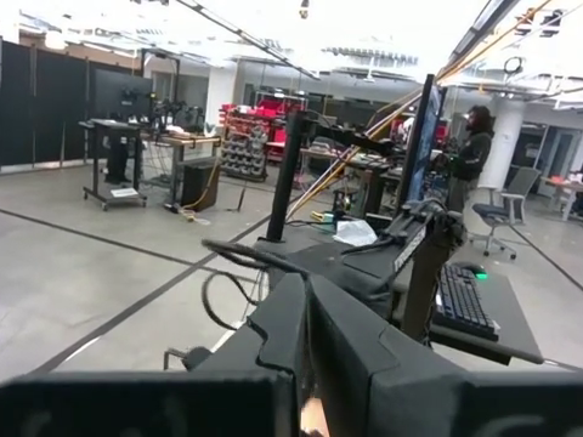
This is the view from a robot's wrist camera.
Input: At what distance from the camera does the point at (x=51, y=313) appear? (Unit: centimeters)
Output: 228.5 centimeters
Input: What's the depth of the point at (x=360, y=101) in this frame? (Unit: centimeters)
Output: 564.9 centimeters
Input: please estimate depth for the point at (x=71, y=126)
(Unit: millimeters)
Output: 5221 millimeters
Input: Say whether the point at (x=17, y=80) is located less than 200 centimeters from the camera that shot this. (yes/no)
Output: no
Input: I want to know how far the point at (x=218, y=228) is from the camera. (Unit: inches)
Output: 165.0 inches
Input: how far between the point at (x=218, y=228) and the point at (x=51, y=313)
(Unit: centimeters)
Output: 207.0 centimeters
